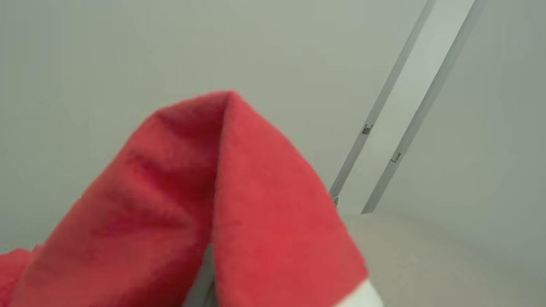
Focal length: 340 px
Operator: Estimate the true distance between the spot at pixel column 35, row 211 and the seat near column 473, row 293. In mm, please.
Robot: 694
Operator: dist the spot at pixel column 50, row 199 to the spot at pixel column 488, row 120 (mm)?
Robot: 937
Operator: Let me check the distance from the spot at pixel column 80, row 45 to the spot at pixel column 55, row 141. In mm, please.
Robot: 148
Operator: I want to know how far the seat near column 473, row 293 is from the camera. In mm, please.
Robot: 500
